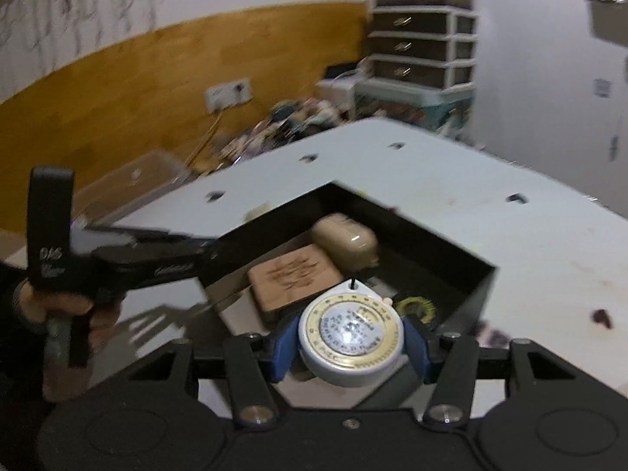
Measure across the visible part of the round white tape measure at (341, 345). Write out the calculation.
Real span ~ 4.0 cm
Edge pixels: (315, 374), (383, 300)
Span in pixels = sqrt((383 - 315)**2 + (374 - 300)**2) = 100 px
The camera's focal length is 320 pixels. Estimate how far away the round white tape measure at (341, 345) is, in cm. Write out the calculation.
Depth = focal length * real span / span in pixels = 320 * 4.0 / 100 = 12.8 cm
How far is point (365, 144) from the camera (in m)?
0.59
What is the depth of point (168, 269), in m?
0.19
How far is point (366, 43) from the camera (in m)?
1.27
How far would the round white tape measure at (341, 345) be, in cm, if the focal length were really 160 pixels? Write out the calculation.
Depth = focal length * real span / span in pixels = 160 * 4.0 / 100 = 6.4 cm
